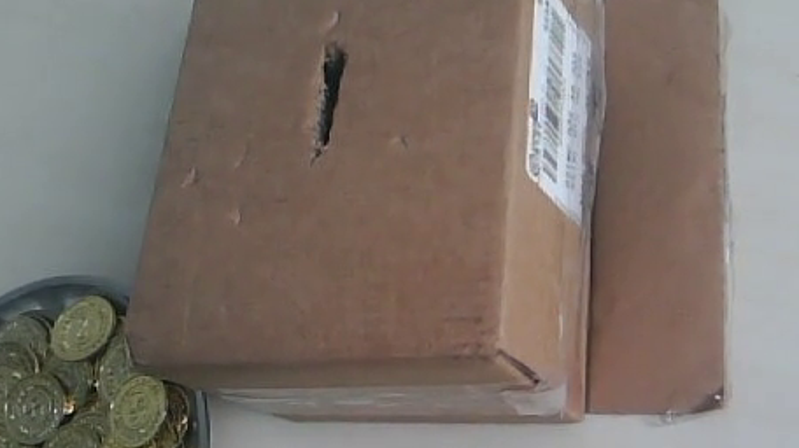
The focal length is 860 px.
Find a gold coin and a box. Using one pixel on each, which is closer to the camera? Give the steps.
Gold coin: at (84, 326), depth ≈ 41.6 cm
Box: at (365, 251), depth ≈ 26.2 cm
Depths: 26.2 < 41.6
Closer: box
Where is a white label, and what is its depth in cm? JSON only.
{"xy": [563, 49], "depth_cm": 29.9}
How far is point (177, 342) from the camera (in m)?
0.277
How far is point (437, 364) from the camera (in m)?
0.247
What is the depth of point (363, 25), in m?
0.294
